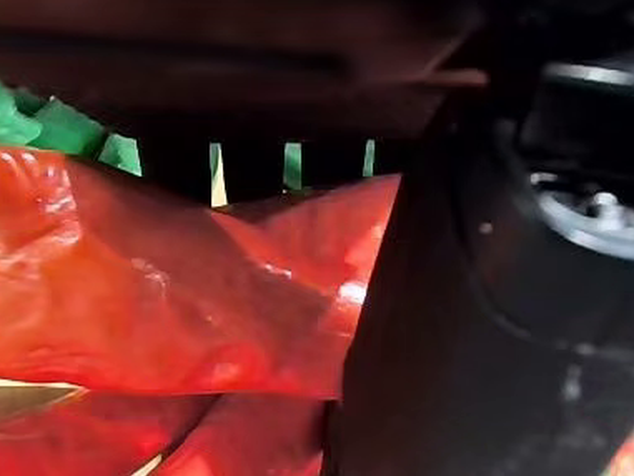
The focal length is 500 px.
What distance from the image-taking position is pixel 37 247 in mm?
69

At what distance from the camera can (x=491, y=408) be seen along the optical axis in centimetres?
6.3

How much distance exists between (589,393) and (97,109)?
7.3 centimetres

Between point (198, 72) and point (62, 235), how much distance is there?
32 millimetres

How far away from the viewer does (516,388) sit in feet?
0.20

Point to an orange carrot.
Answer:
(97, 273)

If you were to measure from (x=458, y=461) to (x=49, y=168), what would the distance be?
71mm

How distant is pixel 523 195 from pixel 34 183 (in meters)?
0.06

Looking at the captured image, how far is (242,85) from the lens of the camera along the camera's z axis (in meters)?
0.06

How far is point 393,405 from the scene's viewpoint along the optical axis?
0.07 meters

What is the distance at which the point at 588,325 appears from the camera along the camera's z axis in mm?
57

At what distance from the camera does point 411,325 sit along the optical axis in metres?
0.07

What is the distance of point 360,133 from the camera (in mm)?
82

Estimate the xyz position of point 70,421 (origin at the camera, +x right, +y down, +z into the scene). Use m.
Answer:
(-0.048, 0.036, 0.094)

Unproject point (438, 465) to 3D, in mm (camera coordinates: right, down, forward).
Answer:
(17, 32, 69)
